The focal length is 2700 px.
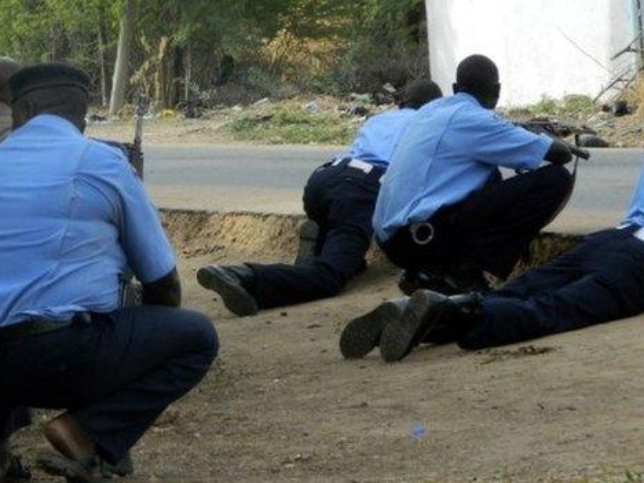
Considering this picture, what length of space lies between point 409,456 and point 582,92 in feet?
86.5

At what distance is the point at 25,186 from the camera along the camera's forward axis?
7.72m

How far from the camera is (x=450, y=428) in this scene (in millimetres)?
9346

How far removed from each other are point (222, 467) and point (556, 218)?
6043 mm

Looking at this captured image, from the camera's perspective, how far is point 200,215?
58.6 ft

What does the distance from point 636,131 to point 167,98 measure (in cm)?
1663

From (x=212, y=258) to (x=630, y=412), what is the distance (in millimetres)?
8196

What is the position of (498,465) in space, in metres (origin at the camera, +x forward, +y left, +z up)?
(8.26, -0.54, -0.69)

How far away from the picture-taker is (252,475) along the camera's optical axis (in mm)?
8674

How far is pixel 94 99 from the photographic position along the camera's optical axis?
49544 millimetres

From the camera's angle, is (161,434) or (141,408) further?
(161,434)

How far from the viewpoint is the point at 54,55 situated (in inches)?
1927

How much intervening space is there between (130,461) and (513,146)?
189 inches

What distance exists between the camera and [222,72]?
45259mm

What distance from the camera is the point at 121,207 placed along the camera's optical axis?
7757 mm

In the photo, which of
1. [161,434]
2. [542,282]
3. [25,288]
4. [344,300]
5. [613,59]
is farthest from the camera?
[613,59]

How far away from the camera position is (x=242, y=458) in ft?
30.1

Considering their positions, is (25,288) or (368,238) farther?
(368,238)

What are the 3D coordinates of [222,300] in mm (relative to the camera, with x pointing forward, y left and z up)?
(14980, 554, -329)

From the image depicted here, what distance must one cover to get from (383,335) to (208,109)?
103 ft

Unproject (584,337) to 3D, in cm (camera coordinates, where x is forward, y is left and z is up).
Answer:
(1137, -111, -41)

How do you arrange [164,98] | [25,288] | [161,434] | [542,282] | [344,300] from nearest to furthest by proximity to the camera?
1. [25,288]
2. [161,434]
3. [542,282]
4. [344,300]
5. [164,98]

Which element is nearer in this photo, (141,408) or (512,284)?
(141,408)
